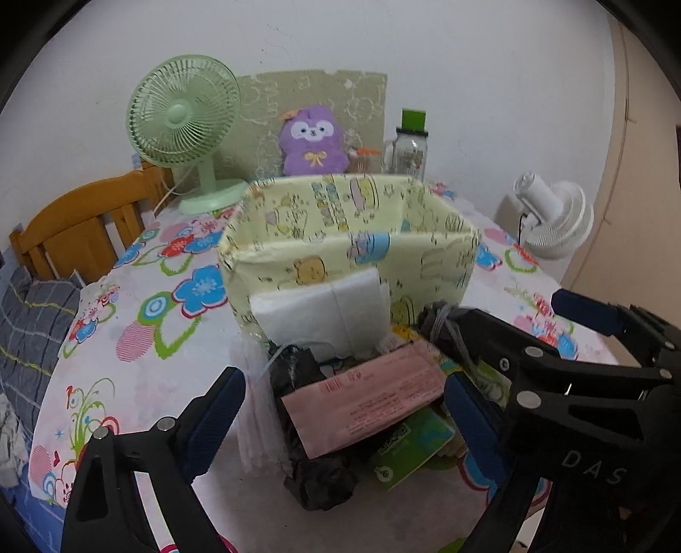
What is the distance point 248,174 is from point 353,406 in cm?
64.6

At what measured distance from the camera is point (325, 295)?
0.17 meters

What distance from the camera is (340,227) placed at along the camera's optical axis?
31.5 centimetres

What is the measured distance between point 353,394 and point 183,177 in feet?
2.31

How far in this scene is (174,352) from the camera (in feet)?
0.69

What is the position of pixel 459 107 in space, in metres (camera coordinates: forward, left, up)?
(0.533, -0.322, 0.527)

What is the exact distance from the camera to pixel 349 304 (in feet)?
0.56

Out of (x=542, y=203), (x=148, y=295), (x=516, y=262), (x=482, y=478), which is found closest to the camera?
(x=482, y=478)

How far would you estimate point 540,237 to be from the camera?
2.028ft

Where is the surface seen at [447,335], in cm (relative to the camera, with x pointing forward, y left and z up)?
(19.0, -8.1, -3.0)

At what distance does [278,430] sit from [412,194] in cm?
27.6

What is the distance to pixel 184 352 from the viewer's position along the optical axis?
0.21m

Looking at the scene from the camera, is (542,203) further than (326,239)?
Yes

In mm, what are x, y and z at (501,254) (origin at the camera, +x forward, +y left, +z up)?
(356, -250, 68)

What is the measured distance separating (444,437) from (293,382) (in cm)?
9.6

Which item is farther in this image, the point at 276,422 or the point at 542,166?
the point at 542,166

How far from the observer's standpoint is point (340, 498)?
10.4 centimetres

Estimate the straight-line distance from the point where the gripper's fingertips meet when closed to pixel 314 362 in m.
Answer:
0.04

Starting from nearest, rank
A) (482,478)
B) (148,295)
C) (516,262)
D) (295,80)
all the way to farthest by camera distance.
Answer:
1. (482,478)
2. (148,295)
3. (516,262)
4. (295,80)

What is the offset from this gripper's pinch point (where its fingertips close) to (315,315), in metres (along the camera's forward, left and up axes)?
(0.040, 0.018, 0.023)

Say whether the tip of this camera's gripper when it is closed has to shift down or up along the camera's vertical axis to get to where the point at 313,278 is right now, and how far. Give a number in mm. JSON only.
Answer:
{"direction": "up", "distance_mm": 47}

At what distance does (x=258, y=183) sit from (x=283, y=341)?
18.9 centimetres

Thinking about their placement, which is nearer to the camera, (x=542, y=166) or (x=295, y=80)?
(x=295, y=80)

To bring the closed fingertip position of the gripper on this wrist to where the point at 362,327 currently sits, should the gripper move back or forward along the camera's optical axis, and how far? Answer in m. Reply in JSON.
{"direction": "forward", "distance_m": 0.051}

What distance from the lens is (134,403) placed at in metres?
0.16

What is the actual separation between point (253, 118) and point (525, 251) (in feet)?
2.14

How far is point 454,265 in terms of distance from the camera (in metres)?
0.20
